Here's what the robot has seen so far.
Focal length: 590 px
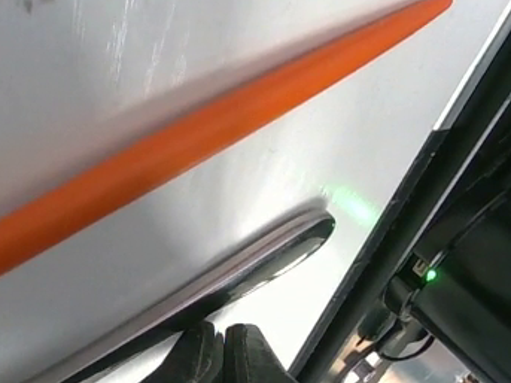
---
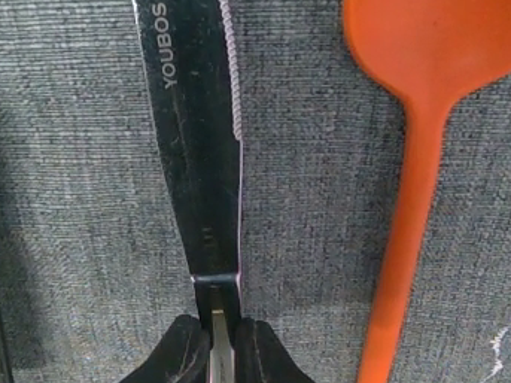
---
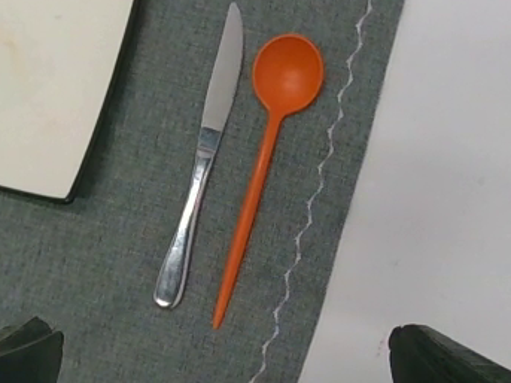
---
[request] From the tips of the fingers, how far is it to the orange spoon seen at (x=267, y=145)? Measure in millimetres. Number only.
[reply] 215
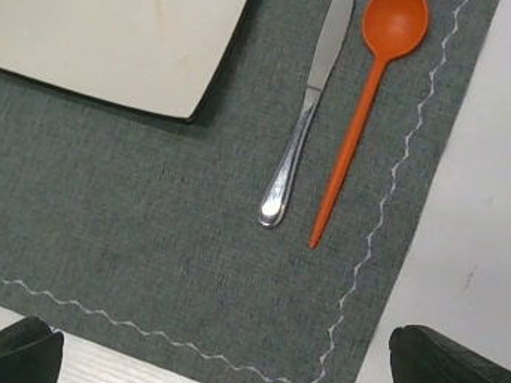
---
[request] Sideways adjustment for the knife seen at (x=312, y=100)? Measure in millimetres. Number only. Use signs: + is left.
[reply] -54
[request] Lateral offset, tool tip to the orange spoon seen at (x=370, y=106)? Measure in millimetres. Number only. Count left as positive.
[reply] -90
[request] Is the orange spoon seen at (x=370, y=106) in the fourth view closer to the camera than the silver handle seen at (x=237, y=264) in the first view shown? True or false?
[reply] false
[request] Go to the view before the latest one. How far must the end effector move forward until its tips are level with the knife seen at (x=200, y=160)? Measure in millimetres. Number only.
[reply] 189
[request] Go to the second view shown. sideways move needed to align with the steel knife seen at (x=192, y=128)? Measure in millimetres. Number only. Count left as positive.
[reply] 5
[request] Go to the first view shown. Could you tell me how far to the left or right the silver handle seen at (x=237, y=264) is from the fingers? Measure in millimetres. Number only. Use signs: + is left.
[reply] -4
